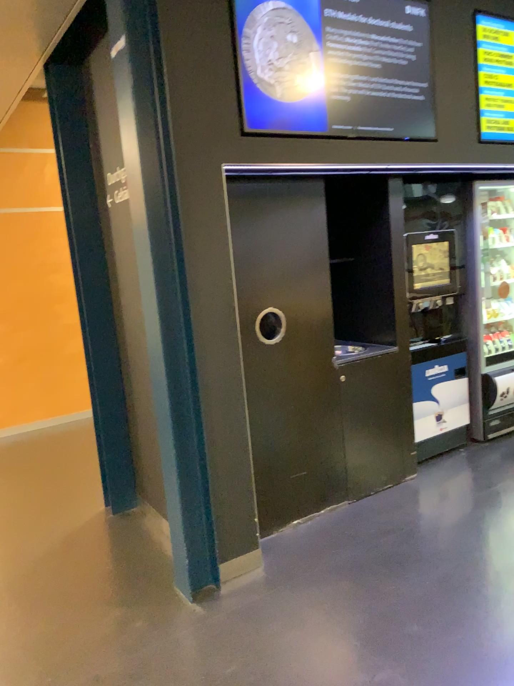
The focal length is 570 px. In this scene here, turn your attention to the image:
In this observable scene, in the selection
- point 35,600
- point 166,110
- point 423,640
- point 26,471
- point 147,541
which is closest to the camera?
point 423,640

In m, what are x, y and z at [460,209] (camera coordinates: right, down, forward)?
(1.34, -0.83, 3.74)

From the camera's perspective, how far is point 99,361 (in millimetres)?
3346

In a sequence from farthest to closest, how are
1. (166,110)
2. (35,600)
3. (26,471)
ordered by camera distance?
(26,471), (35,600), (166,110)

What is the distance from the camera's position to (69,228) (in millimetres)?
3346

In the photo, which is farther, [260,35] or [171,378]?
[260,35]

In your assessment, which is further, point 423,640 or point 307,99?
point 307,99

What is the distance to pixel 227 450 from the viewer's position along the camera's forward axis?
2.58m

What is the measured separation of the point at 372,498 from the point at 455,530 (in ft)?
1.87

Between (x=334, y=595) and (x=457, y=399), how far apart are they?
77.5 inches

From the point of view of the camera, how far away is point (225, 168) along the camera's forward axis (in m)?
2.51

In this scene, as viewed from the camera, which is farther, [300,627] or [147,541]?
[147,541]

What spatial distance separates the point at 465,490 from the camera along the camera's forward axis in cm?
328

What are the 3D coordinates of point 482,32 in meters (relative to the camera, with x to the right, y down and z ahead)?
(1.33, -1.78, 3.34)

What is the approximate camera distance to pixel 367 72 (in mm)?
2896

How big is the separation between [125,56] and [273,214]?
3.27 feet

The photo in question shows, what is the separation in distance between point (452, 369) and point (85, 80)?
2.88 m

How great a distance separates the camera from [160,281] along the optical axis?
7.65 ft

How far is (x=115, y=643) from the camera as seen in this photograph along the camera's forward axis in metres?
2.22

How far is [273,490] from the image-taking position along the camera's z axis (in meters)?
3.01

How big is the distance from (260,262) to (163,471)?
112 cm

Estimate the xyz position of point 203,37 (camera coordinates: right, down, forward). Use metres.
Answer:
(-0.22, -1.25, 2.38)

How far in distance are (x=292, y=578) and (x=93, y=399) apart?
5.20 feet
